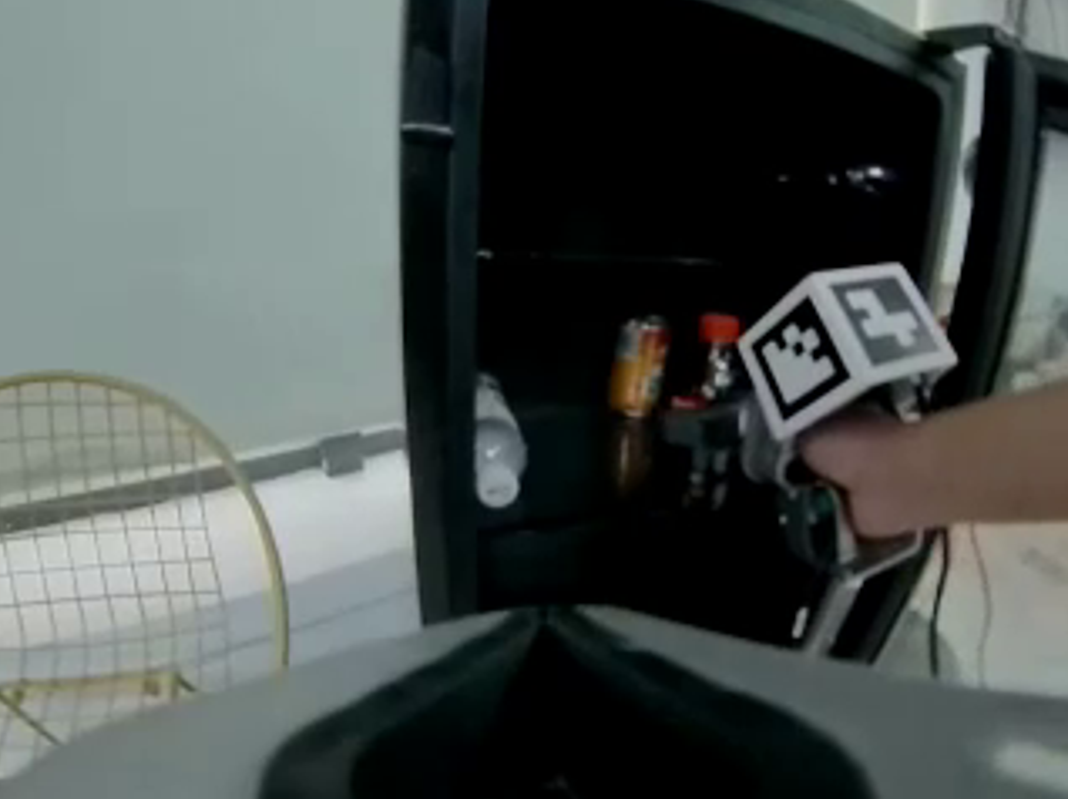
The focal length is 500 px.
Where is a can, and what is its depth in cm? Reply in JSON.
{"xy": [643, 347], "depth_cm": 55.8}
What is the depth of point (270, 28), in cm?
61.9
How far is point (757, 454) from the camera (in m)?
0.285
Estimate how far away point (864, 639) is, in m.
0.367
